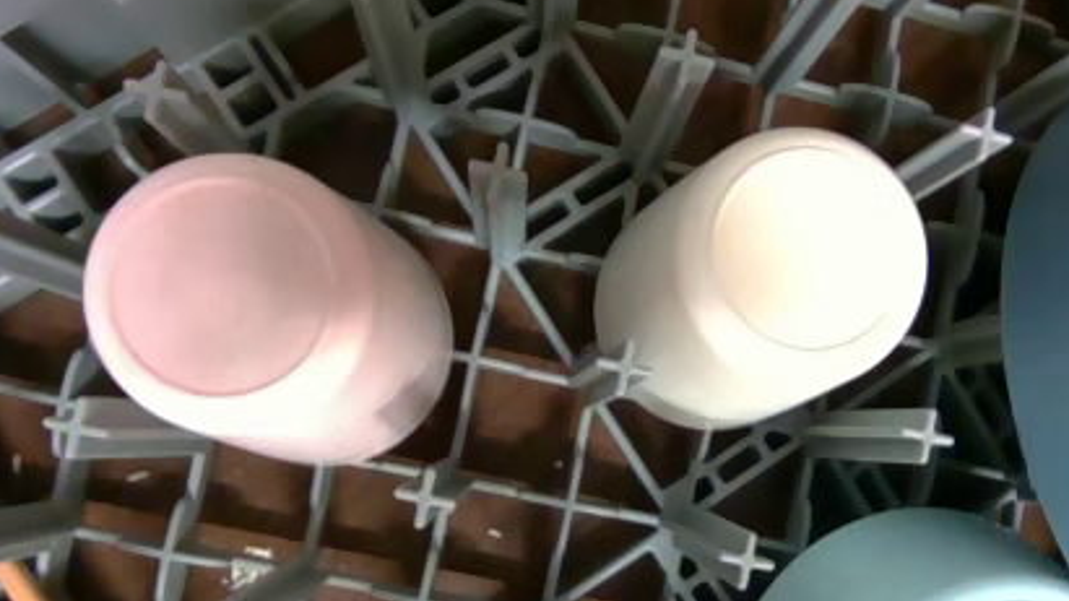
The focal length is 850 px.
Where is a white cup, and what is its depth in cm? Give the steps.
Location: (763, 279)
Edges: (693, 173), (829, 389)
Apparent size = √((829 - 693)² + (389 - 173)²) = 255 px
Physical size ≈ 5.5 cm
Depth = focal length × physical size / apparent size = 850 × 5.5 / 255 = 18.3 cm
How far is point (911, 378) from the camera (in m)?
0.281
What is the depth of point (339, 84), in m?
0.260
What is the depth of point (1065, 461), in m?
0.196
